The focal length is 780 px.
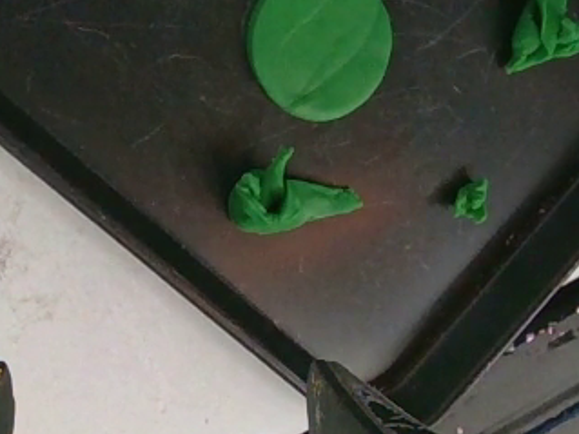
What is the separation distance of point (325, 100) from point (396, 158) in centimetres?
4.9

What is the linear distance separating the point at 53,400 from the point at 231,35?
0.567 feet

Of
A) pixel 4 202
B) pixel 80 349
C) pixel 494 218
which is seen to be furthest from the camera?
pixel 494 218

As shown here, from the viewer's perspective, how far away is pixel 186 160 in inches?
12.93

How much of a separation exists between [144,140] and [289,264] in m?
0.090

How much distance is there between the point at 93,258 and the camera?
32.1 centimetres

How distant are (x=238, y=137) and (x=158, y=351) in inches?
3.98

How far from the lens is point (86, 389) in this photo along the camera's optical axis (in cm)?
33.3

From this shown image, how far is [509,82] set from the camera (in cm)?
38.8

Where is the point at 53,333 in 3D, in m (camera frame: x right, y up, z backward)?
(-0.101, -0.049, -0.321)

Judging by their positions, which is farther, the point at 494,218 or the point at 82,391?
the point at 494,218

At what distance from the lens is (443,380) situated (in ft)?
1.292

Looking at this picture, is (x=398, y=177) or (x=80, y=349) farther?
(x=398, y=177)

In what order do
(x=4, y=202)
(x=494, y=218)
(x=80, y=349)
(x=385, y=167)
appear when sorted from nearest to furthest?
(x=4, y=202), (x=80, y=349), (x=385, y=167), (x=494, y=218)

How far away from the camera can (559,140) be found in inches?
16.09

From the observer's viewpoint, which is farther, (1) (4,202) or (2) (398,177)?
(2) (398,177)

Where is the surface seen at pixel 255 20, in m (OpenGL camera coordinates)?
(-0.016, 0.079, -0.324)

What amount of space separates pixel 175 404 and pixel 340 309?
9.1 cm

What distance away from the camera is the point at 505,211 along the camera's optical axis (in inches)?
15.95

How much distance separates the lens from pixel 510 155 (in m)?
0.398

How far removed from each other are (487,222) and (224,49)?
0.162 m

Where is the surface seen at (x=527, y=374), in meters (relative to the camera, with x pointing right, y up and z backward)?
(0.125, -0.085, -0.435)

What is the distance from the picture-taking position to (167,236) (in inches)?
13.06
